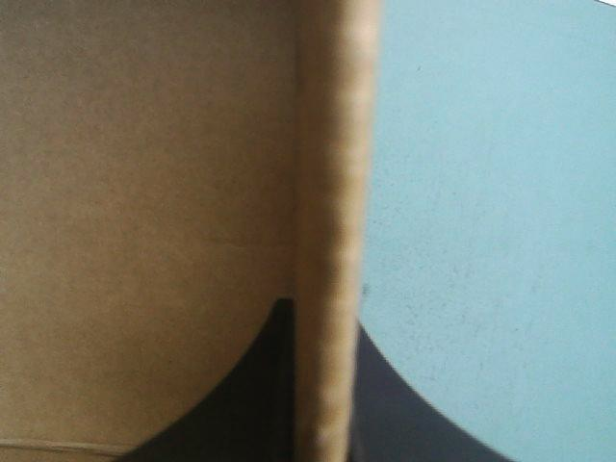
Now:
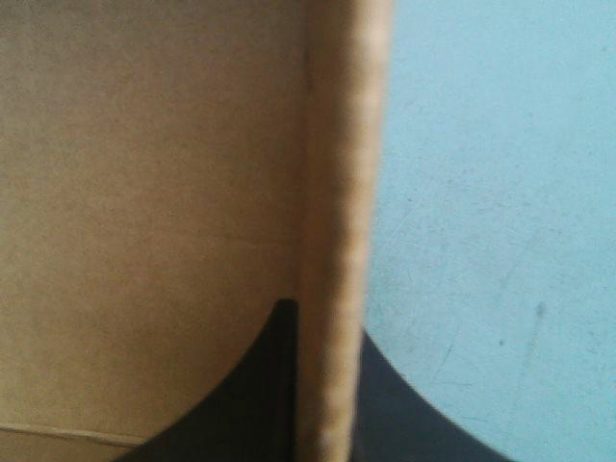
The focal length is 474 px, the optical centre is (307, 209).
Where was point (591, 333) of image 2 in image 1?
[410, 305]
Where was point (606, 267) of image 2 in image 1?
[420, 247]
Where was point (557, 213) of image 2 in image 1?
[377, 205]
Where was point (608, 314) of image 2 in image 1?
[424, 287]
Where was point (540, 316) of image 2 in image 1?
[365, 294]
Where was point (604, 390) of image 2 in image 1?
[424, 353]
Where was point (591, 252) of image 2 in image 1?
[406, 236]
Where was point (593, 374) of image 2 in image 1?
[413, 341]
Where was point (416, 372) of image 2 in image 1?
hidden
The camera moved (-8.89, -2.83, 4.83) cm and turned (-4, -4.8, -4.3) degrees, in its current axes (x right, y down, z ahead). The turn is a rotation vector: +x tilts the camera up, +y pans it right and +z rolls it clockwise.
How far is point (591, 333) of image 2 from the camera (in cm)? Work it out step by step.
In image 1: (410, 305)
Lens distortion: small
Corrected for the turn = (410, 305) rotated by (4, 4.8, 4.3) degrees = (444, 282)
Shift in x = 444 - 591 = -147 px
Pixels from centre = 444 - 307 = 137 px
Depth = (focal length × move right - pixels from centre × move ahead) / shift = (474 × (-8.89) - 137 × 4.83) / (-147) = (-4213.86 - 661.71) / (-147) = -4875.57 / (-147) = 33.2 cm
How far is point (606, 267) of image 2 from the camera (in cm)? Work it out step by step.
In image 1: (420, 247)
Lens distortion: small
Corrected for the turn = (420, 247) rotated by (4, 4.8, 4.3) degrees = (460, 224)
Shift in x = 460 - 606 = -146 px
Pixels from centre = 460 - 307 = 153 px
Depth = (focal length × move right - pixels from centre × move ahead) / shift = (474 × (-8.89) - 153 × 4.83) / (-146) = (-4213.86 - 738.99) / (-146) = -4952.85 / (-146) = 33.9 cm
